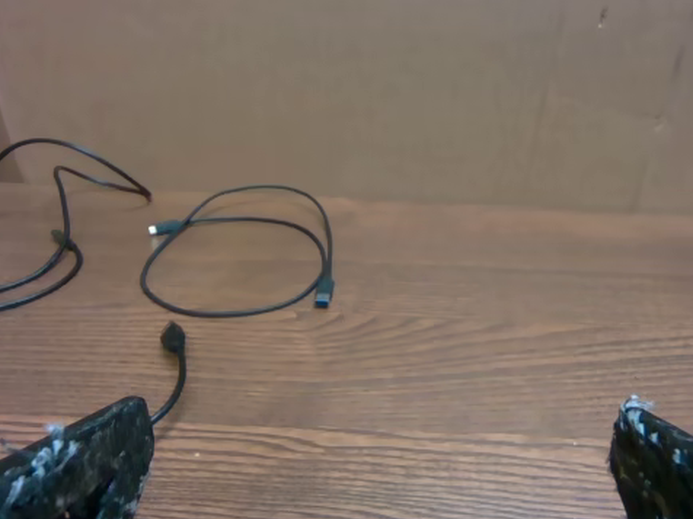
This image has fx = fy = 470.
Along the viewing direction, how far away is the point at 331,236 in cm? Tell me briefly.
52.9 cm, roughly.
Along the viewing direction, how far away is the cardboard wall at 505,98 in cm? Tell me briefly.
54.6 cm, roughly.
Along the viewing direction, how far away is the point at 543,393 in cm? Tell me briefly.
32.2 cm, roughly.
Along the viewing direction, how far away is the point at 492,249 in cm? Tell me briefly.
50.4 cm, roughly.
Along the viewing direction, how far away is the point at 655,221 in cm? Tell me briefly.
56.2 cm, roughly.
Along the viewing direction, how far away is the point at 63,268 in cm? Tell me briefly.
47.5 cm, roughly.
